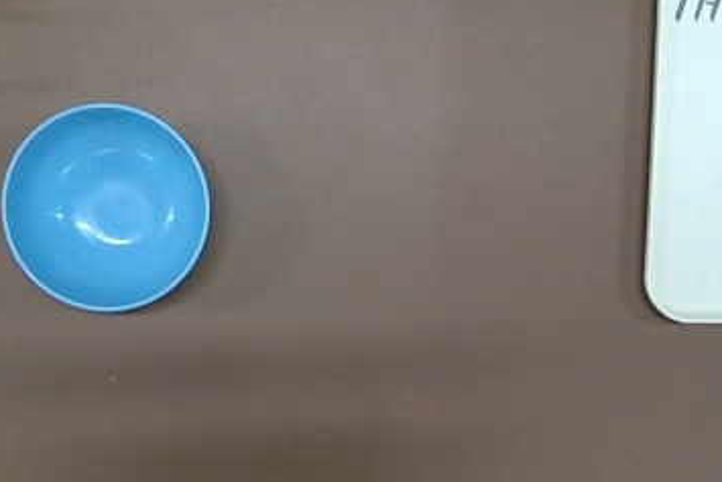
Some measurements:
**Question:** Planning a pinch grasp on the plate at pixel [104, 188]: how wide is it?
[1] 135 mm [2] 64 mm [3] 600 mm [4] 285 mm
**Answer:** 1

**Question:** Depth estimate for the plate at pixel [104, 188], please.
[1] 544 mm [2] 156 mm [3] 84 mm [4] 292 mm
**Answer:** 1

